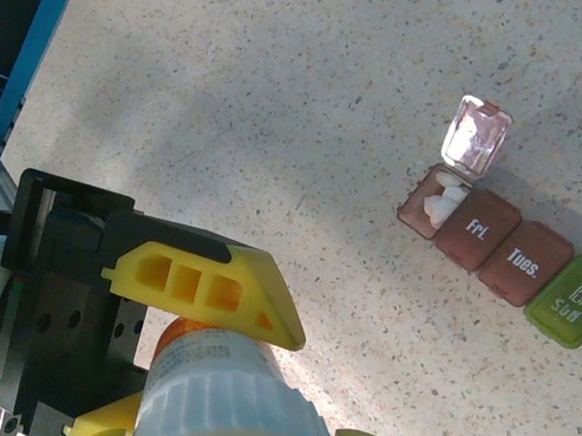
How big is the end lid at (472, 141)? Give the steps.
Real size ≈ 3.9 cm
Endpoints: (458, 171), (491, 103)
Size in the image = √((491 - 458)² + (171 - 103)²) = 76 px
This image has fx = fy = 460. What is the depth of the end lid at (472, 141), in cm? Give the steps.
Depth = focal length × real size / size in the image = 460 × 3.9 / 76 = 23.6 cm
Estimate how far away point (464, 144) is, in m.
0.240
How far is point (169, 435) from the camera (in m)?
0.074
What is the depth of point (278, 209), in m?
0.347
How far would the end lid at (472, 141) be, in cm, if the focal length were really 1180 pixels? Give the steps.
Depth = focal length × real size / size in the image = 1180 × 3.9 / 76 = 60.6 cm
